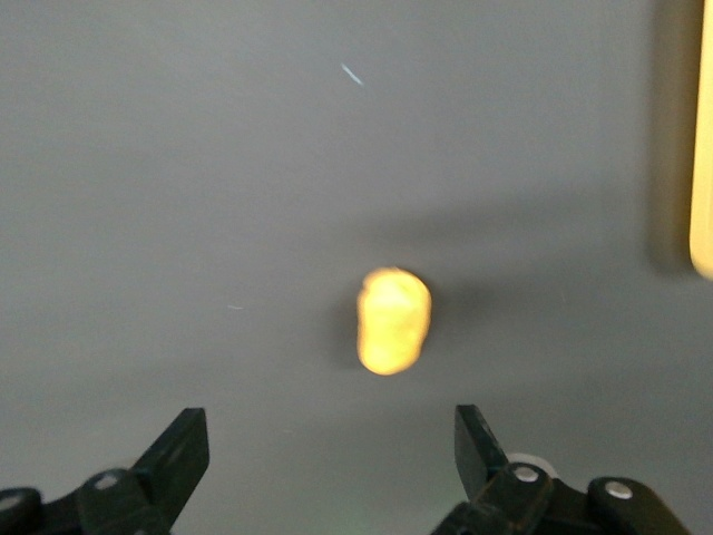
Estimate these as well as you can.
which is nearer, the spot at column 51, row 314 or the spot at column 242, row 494 the spot at column 51, row 314
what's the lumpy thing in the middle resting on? The lumpy yellow object is on a plain grey surface.
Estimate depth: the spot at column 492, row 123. 0.351 metres
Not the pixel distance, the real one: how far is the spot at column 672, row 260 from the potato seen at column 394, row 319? 0.268 metres
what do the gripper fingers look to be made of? They look like black plastic with metal screws.
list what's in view lumpy yellow object, yellow bar-like object at the edge, black gripper fingers, grey surface
